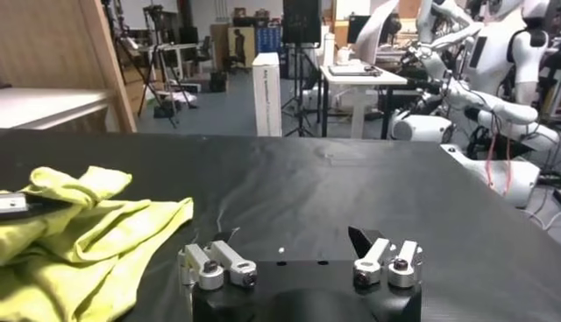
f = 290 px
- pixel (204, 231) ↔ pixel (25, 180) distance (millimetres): 382
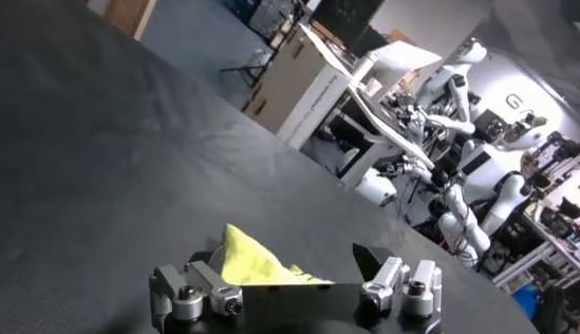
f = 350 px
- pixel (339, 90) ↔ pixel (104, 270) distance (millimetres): 1126
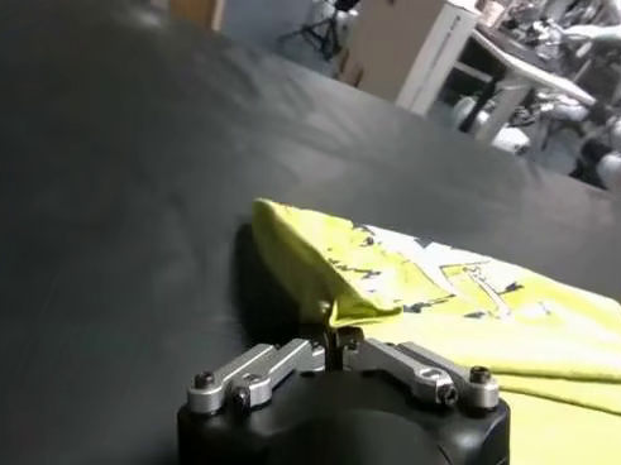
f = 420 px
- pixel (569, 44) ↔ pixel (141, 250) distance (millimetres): 3126
